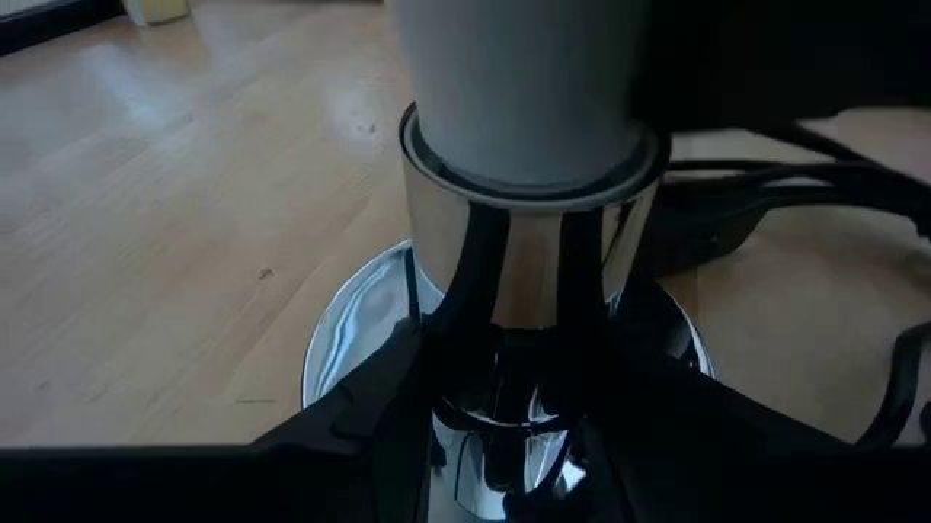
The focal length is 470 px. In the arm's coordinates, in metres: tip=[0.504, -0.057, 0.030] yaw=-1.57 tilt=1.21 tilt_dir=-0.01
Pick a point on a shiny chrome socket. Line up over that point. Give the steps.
Shiny chrome socket: pixel (508, 276)
Going straight down, the gripper lands at: (504, 415)
Error right in the image ≈ -0.004 m
Error up in the image ≈ -0.015 m (measured in the arm's xy plane; from this camera angle, the point appears above the landing spot)
Image right, in the arm's axes = (cos(yaw), sin(yaw)) = (cos(-1.57), sin(-1.57)) = (0.001, -1.000)
Image up, in the arm's axes = (-sin(yaw), cos(yaw)) = (1.000, 0.001)
Move = error right × image right + error up × image up = -0.004 × (0.001, -1.000) + (-0.015) × (1.000, 0.001) = (-0.015, 0.004) m
New position = tip + move = (0.504, -0.057) + (-0.015, 0.004) = (0.489, -0.053) m
Length of the move = √((-0.015)² + 0.004²) = 0.016 m
Already lined up (within 0.02 m)? 0.016 < 0.02, so yes
